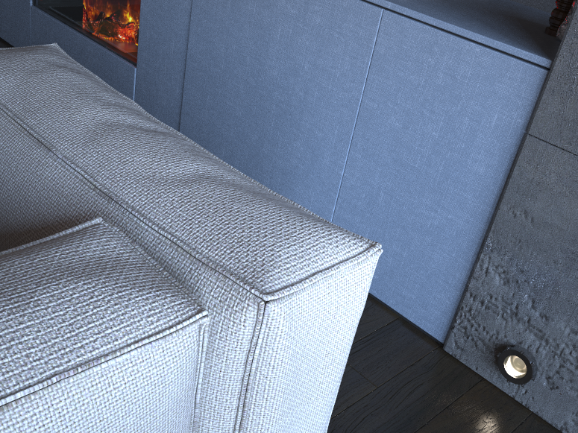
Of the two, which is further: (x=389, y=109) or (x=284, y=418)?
(x=389, y=109)

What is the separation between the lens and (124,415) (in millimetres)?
764

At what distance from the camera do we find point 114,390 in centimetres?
74

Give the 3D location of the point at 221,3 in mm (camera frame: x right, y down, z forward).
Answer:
(-220, -700, 2185)

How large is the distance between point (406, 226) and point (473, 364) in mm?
419

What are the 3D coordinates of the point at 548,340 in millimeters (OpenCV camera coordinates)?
(639, 305, 1623)

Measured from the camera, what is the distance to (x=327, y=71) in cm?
194

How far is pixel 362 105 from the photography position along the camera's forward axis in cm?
187

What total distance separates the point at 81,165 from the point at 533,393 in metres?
1.25

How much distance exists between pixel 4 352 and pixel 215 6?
5.71ft

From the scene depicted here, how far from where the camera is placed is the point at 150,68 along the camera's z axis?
257cm

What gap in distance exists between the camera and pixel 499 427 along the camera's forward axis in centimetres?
164

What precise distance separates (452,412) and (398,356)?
22 cm

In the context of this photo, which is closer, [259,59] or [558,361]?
[558,361]

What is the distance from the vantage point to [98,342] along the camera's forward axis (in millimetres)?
736

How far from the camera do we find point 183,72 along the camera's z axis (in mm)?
2428

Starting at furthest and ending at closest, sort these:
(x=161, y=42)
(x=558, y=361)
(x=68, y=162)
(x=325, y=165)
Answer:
(x=161, y=42), (x=325, y=165), (x=558, y=361), (x=68, y=162)

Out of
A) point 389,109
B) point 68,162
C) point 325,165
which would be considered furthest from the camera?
point 325,165

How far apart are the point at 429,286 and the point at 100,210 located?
1088 mm

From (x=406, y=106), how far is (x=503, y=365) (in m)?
0.72

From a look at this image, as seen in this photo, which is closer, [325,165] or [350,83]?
[350,83]

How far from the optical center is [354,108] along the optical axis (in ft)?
6.22

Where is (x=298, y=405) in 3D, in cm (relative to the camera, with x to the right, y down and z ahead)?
(2, 29, 103)
